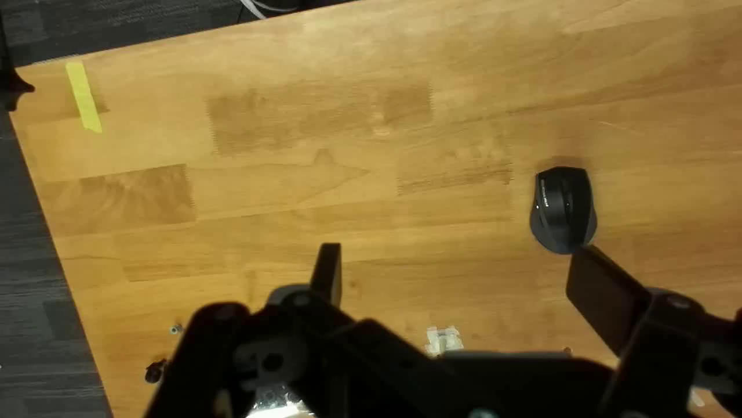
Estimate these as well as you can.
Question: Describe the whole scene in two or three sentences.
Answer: A camera looks down on a light brown wooden table with a black computer mouse on its right side and a strip of yellow tape near the upper left corner. Dark gripper parts fill much of the bottom of the view, with a few small bits and a whitish patch on the table near them. A dark grey floor shows beyond the table's edges.

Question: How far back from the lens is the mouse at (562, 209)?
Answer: 46.4 centimetres.

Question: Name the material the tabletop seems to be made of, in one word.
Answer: Wood

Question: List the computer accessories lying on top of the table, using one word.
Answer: Mouse

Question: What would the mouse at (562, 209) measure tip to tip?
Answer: 10.0 centimetres.

